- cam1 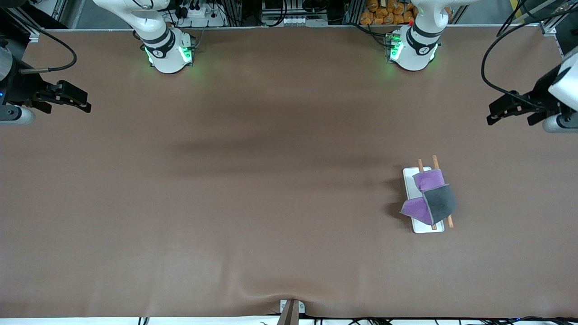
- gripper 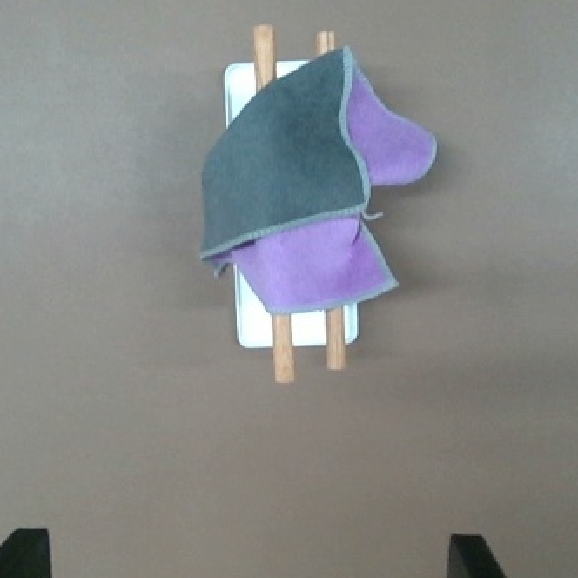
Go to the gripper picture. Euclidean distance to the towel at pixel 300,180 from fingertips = 32.5 cm
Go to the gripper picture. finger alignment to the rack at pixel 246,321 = 3.3 cm left, then 2.1 cm up
